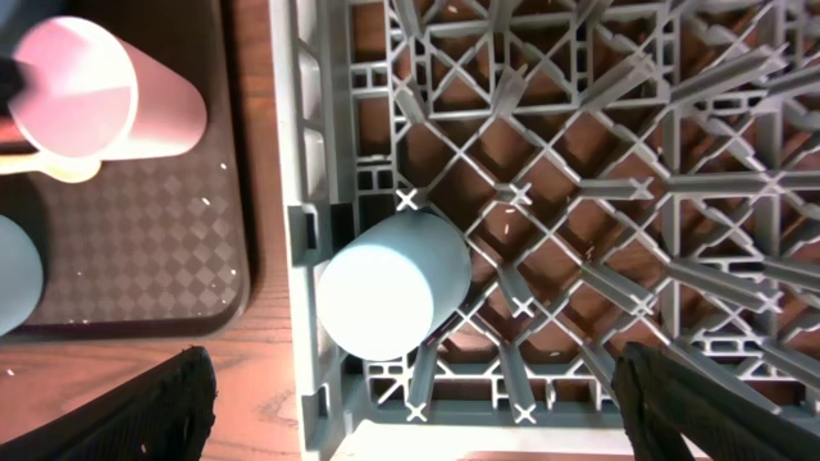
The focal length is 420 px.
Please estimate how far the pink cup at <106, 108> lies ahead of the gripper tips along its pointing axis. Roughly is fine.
20 centimeters
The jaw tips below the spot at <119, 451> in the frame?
No
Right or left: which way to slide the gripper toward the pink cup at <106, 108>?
Left
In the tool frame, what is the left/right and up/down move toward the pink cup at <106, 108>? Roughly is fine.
20 centimeters left and 3 centimeters up
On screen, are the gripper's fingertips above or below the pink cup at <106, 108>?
Below
